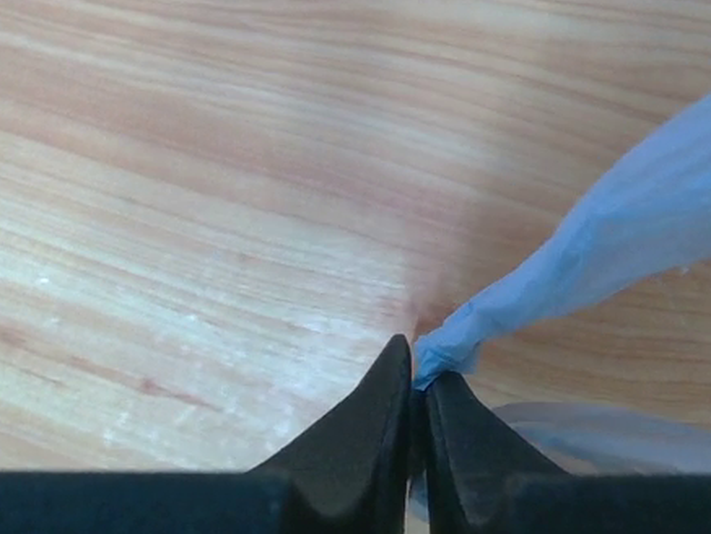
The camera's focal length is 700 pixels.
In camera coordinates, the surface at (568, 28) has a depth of 15 cm.
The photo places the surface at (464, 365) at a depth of 16 cm.
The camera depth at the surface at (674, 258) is 15 cm.
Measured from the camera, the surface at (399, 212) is 16 cm away.
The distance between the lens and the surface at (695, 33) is 15 cm.
